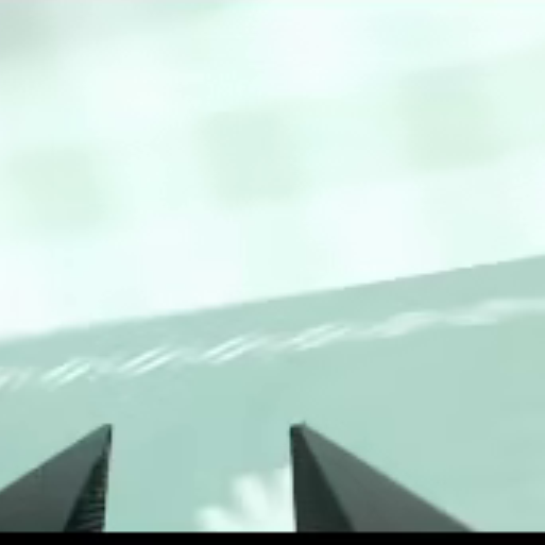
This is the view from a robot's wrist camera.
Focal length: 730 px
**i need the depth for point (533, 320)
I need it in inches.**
Roughly 12.5 inches from the viewpoint.

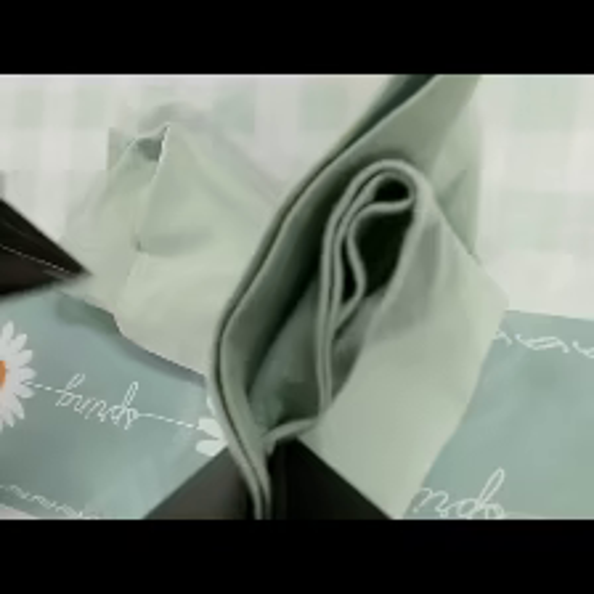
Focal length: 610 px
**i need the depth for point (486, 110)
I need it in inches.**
Roughly 16.2 inches from the viewpoint.

